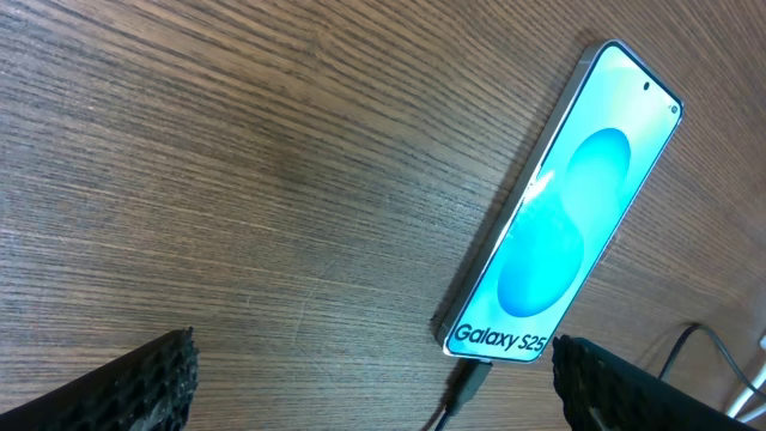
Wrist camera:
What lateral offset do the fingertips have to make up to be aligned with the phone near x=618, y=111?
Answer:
right: 98 mm
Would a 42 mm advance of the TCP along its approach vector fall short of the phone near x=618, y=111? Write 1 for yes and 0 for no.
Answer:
1
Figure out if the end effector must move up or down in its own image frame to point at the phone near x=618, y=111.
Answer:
up
